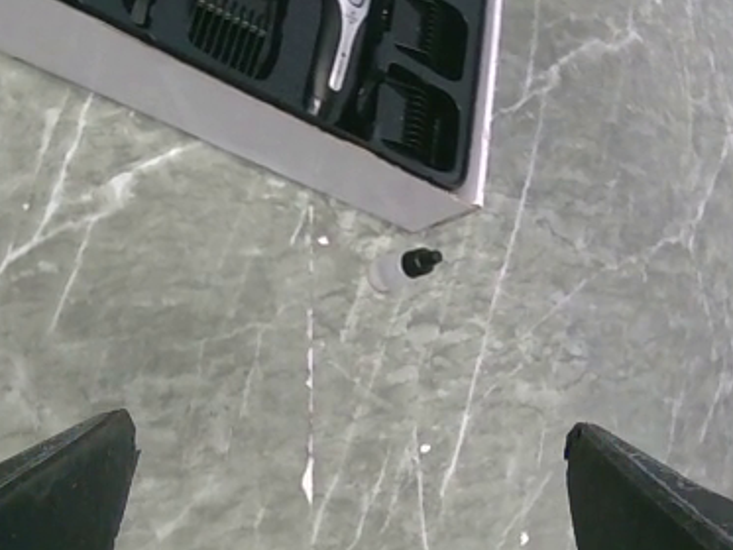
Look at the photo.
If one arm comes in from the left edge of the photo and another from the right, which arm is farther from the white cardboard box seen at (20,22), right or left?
Right
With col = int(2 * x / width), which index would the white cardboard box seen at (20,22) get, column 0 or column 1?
Column 0
